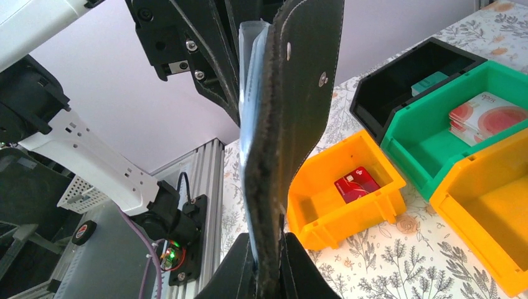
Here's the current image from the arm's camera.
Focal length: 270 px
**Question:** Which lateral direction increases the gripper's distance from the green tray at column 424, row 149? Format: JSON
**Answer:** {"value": "left"}

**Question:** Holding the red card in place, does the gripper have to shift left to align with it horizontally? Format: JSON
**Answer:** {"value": false}

